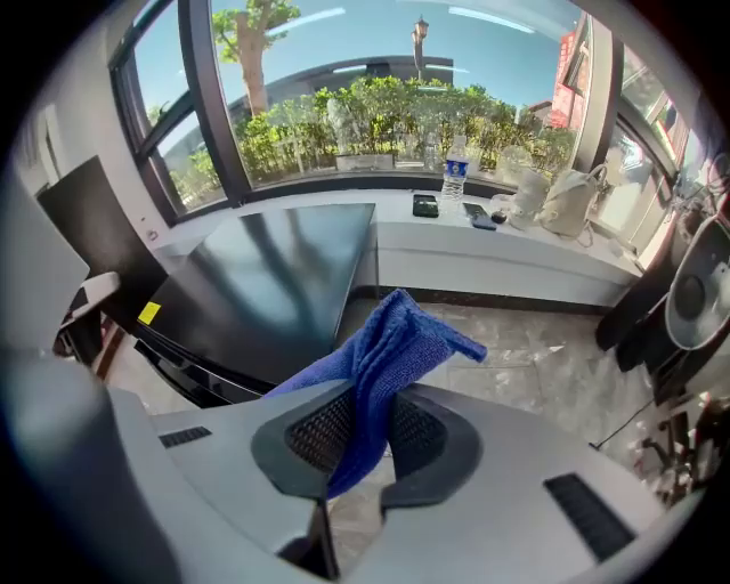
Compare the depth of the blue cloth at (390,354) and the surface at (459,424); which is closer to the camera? surface at (459,424)
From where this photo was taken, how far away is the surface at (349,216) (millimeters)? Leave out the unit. 301
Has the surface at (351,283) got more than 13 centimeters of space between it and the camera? yes
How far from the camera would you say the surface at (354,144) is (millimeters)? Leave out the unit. 595
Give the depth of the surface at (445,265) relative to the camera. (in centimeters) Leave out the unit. 57.0
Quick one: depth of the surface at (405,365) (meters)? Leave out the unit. 0.087
